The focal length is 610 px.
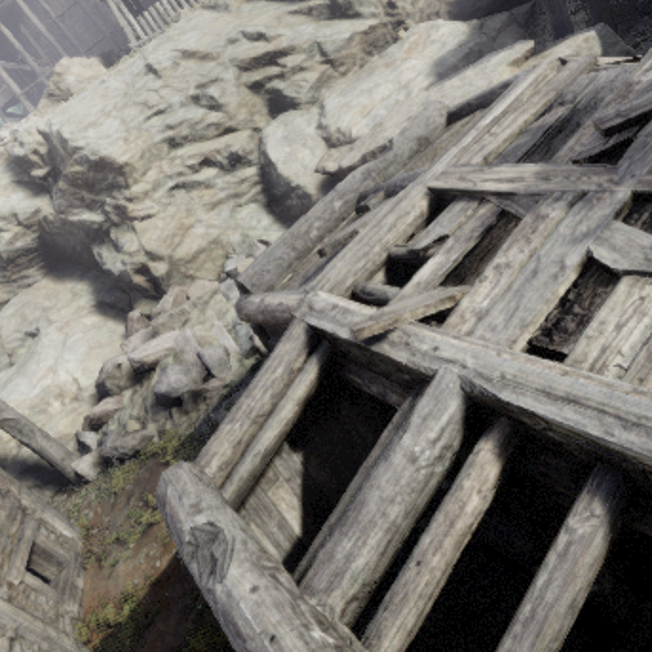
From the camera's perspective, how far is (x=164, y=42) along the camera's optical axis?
16.5 metres

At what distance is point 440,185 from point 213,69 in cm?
1131

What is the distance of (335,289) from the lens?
6515mm

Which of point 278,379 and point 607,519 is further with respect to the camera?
point 278,379

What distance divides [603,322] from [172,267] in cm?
1252

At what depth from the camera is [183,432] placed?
12.5 m

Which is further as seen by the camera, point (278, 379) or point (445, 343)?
point (278, 379)

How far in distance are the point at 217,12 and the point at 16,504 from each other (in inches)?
569

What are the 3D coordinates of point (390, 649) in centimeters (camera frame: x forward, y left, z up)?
(405, -36, -186)

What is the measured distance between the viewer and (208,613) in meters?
9.19

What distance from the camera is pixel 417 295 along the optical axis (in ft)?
18.3

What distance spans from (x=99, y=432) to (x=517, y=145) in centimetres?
1111

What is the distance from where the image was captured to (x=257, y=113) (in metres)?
16.2

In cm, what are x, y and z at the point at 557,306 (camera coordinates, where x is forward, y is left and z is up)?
(458, -167, 18)

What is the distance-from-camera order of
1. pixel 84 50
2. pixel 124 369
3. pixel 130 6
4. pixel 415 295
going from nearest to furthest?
1. pixel 415 295
2. pixel 124 369
3. pixel 130 6
4. pixel 84 50

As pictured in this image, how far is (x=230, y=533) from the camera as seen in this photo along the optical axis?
16.1 ft

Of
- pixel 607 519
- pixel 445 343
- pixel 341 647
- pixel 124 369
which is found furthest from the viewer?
pixel 124 369

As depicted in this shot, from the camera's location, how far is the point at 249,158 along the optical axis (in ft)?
51.9

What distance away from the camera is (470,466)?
4.27m

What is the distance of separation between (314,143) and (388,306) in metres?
10.8

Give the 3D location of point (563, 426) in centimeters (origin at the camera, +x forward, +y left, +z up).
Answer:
(377, -136, -54)

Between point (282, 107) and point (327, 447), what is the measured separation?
39.5ft

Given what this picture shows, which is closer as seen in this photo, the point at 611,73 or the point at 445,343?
the point at 445,343
